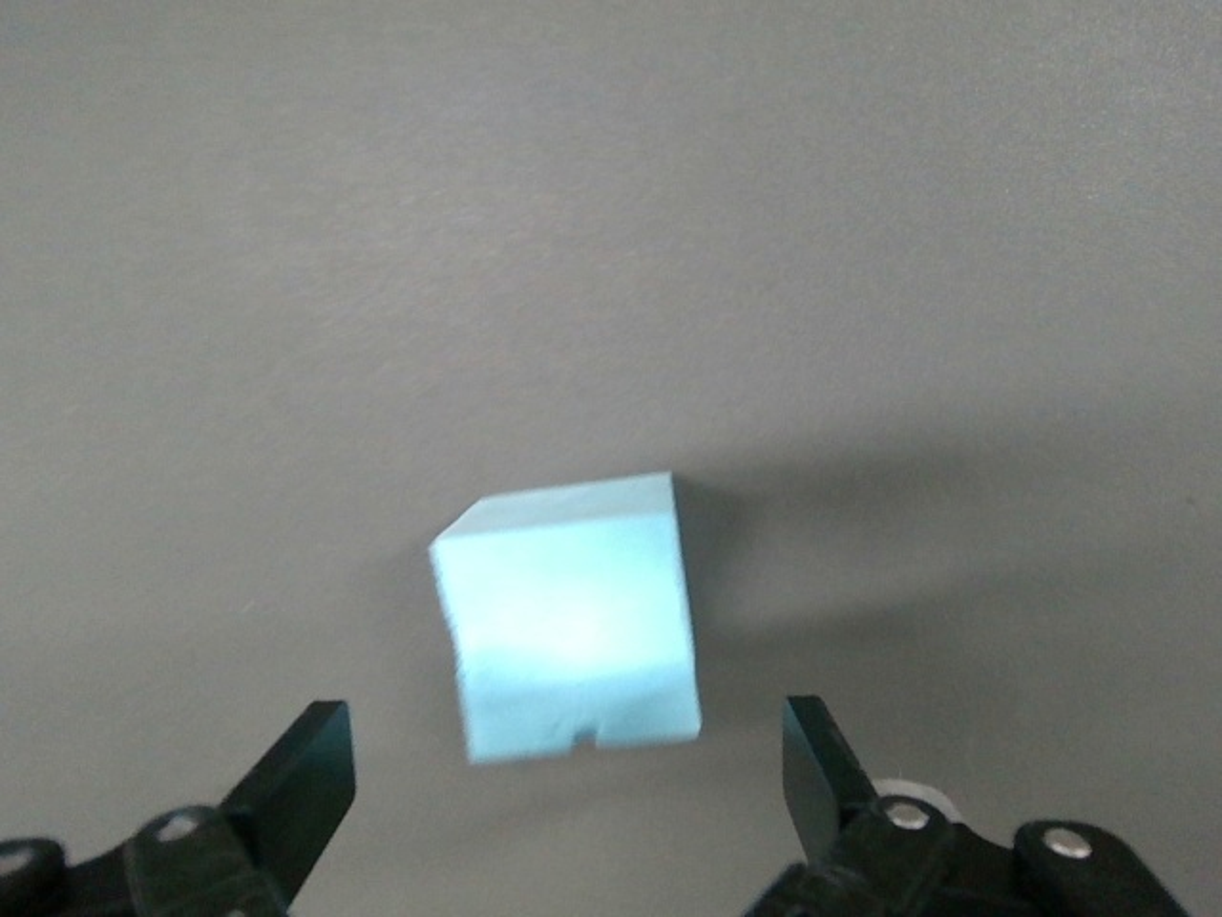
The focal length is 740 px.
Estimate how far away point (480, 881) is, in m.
0.26
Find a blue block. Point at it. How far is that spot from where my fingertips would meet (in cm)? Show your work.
Where the fingertips would meet: pixel (570, 746), depth: about 16.4 cm
Blue block: pixel (562, 591), depth: about 18.8 cm
Forward = object depth - fingertip depth = 18.8 - 16.4 = 2.4 cm
Right of the fingertips: about -0.4 cm
Down from the fingertips: about -3.1 cm
Distance = sqrt(forward^2 + right^2 + down^2) = sqrt(2.4^2 + (-0.4)^2 + (-3.1)^2) = 3.9 cm
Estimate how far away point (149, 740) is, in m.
0.26
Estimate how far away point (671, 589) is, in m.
0.19
